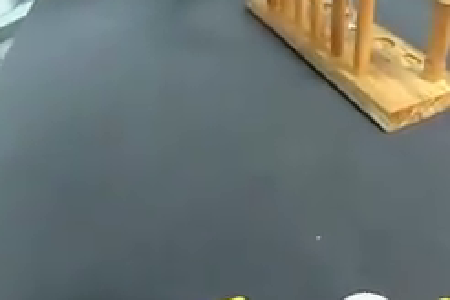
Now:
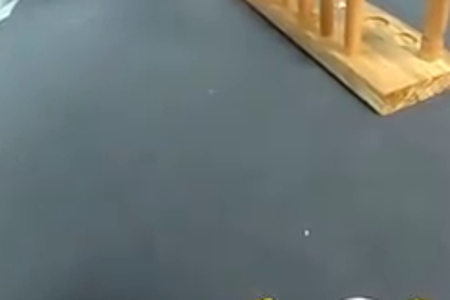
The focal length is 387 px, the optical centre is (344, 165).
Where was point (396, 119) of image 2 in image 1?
[400, 136]
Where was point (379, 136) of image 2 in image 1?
[385, 151]
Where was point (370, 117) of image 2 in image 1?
[376, 134]
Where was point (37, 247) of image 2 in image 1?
[60, 246]
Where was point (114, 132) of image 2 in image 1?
[134, 141]
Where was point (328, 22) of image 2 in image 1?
[338, 43]
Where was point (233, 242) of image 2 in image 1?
[249, 245]
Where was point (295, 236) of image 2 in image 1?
[306, 241]
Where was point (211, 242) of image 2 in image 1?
[228, 245]
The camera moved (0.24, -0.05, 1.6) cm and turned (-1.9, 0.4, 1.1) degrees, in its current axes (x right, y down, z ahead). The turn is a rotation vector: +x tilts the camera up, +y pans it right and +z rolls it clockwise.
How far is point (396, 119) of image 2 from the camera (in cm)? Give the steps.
In image 1: (400, 136)
Lens distortion: small
With the camera's turn undone = (400, 136) rotated by (1.9, -0.4, -1.1) degrees = (397, 122)
Parallax in y = 122 - 119 = 3 px, too small to triangulate
Estimated depth ≈ 20.7 cm
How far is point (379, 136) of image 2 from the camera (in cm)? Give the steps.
In image 1: (385, 151)
Lens distortion: small
With the camera's turn undone = (385, 151) rotated by (1.9, -0.4, -1.1) degrees = (382, 137)
Parallax in x = 382 - 379 = 3 px, too small to triangulate
Estimated depth ≈ 19.8 cm
